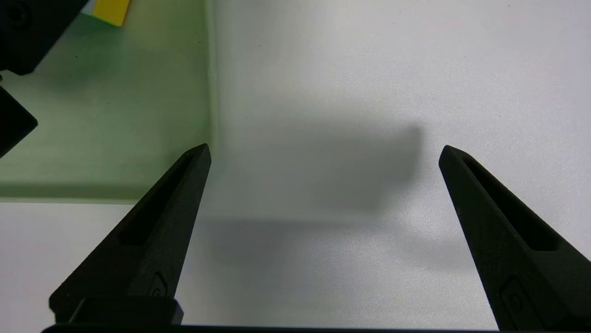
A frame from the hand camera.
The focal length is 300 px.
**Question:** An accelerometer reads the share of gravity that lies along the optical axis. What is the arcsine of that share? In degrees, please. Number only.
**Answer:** 80

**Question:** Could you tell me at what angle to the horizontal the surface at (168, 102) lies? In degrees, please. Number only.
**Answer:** 0

